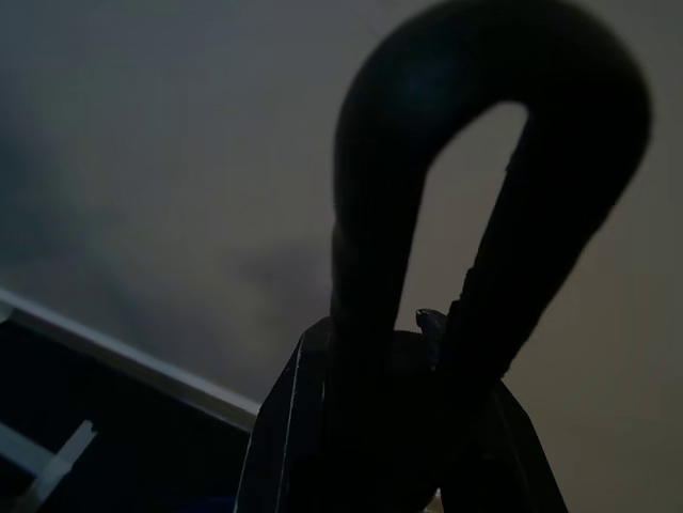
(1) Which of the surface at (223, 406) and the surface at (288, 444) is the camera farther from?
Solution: The surface at (223, 406) is more distant.
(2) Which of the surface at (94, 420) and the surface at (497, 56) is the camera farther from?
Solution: The surface at (94, 420) is more distant.
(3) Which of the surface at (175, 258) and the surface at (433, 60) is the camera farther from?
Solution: The surface at (175, 258) is more distant.
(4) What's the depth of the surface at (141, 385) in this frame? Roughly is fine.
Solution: About 0.68 m from the camera.
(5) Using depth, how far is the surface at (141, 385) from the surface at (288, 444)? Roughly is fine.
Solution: About 0.71 m.
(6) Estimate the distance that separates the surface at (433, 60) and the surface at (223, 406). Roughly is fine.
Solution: It's about 0.65 m.
